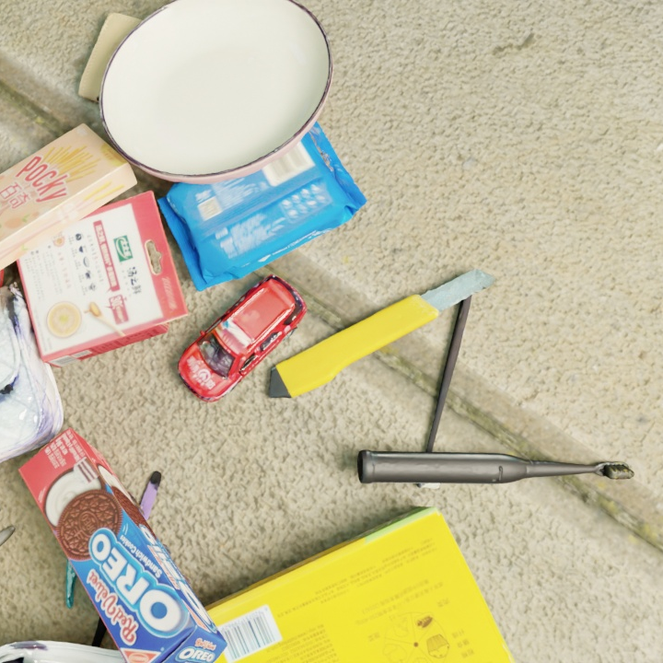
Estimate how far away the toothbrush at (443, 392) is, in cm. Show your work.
Edge pixels: (461, 300), (427, 487)
Physical size across the line of sight ~ 15.3 cm
Apparent size = sqrt((461 - 427)**2 + (487 - 300)**2) = 190 px
Focal length ~ 840 px
Distance = focal length * physical size / apparent size = 840 * 15.3 / 190 = 67.6 cm
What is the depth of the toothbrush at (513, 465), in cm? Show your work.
Edge pixels: (357, 467), (628, 467)
Physical size across the line of sight ~ 20.9 cm
Apparent size = 628 - 357 = 271 px
Distance = focal length * physical size / apparent size = 840 * 20.9 / 271 = 64.8 cm
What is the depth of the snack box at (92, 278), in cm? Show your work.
Edge pixels: (25, 301), (173, 256)
Physical size across the line of sight ~ 12.9 cm
Apparent size = sqrt((173 - 25)**2 + (301 - 256)**2) = 155 px
Distance = focal length * physical size / apparent size = 840 * 12.9 / 155 = 69.9 cm
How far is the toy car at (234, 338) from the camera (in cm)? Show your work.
Edge pixels: (188, 387), (294, 288)
Physical size across the line of sight ~ 11.9 cm
Apparent size = sqrt((294 - 188)**2 + (387 - 288)**2) = 145 px
Distance = focal length * physical size / apparent size = 840 * 11.9 / 145 = 68.9 cm
